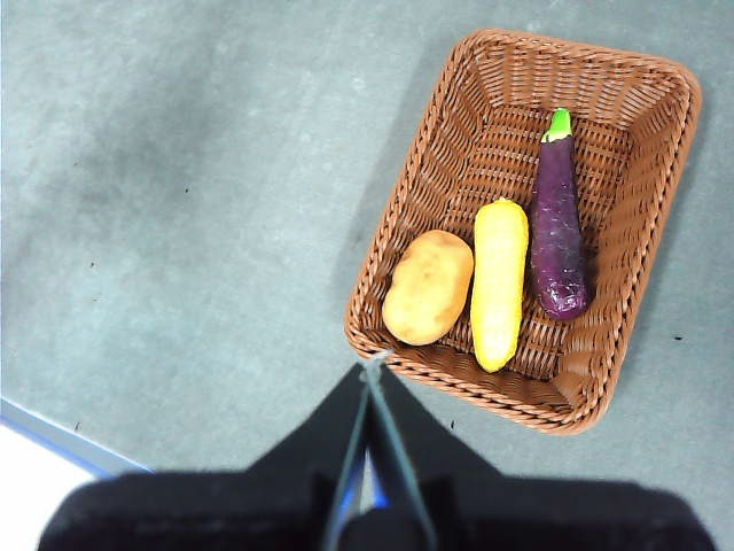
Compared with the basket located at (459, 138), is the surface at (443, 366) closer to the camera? Yes
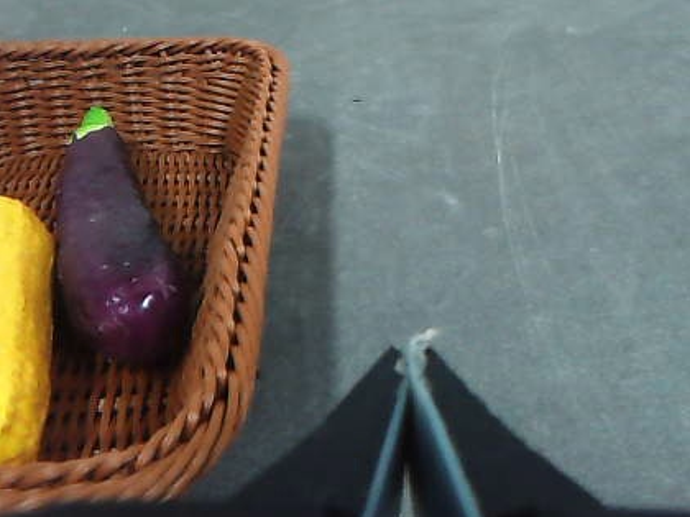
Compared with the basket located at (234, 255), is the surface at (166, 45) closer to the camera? No
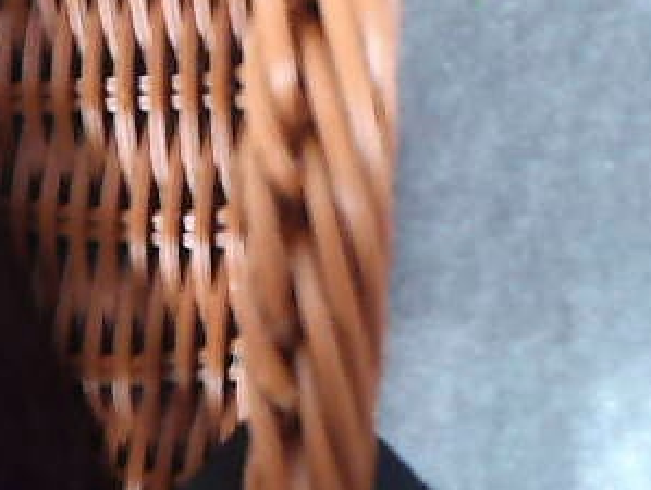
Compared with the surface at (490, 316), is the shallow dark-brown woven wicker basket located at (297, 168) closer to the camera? Yes
